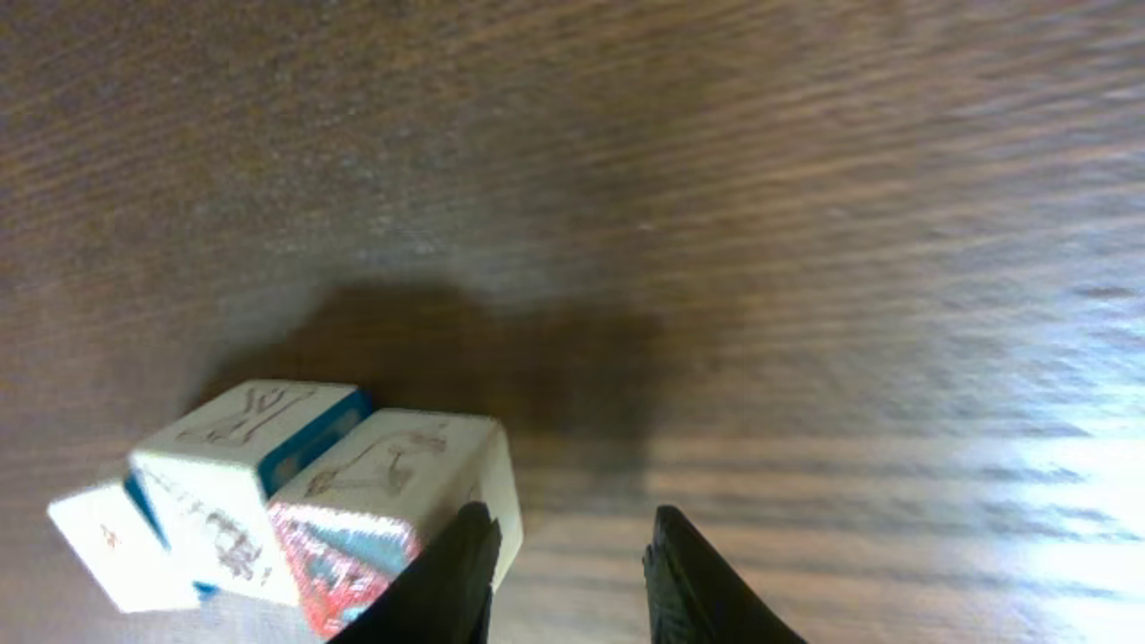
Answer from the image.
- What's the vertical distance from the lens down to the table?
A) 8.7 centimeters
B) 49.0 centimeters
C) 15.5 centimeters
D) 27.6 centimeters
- A
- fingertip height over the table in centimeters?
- 1.7 centimeters
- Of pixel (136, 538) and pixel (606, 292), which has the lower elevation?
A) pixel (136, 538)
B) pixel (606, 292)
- B
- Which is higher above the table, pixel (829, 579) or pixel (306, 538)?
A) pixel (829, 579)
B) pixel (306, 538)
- B
